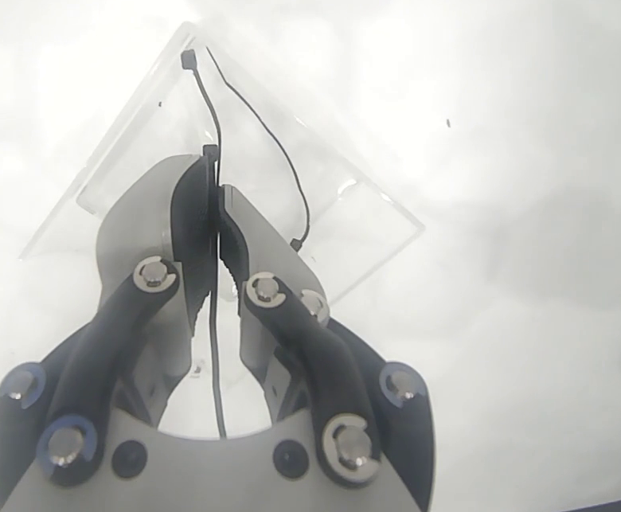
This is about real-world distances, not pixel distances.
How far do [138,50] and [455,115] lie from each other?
0.120 meters

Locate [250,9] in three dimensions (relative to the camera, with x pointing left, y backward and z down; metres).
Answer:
(0.018, -0.117, -0.082)

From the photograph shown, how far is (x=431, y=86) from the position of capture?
0.145 meters

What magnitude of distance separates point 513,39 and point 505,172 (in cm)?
5.2

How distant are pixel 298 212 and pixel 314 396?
0.102 metres

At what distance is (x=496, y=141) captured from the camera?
163mm

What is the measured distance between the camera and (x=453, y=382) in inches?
9.57

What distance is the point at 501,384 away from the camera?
252mm

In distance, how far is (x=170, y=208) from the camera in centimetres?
8.3

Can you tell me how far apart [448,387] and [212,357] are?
0.133m

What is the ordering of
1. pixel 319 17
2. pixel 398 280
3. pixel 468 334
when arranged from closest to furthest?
1. pixel 319 17
2. pixel 398 280
3. pixel 468 334

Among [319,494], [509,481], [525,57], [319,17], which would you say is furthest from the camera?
[509,481]

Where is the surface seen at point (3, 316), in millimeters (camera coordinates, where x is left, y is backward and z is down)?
(154, -169, 34)

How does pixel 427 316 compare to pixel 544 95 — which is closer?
pixel 544 95

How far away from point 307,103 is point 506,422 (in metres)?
0.238

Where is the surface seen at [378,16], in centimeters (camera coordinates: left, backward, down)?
(-2.4, -12.7, -8.1)

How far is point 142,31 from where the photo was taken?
4.43 inches

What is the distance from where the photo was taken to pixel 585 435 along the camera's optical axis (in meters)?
0.301

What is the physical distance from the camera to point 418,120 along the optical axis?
0.497ft

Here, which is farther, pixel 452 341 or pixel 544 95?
pixel 452 341

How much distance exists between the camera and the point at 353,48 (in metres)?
0.131

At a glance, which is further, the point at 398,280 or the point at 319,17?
the point at 398,280

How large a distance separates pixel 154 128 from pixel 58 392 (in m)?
0.102
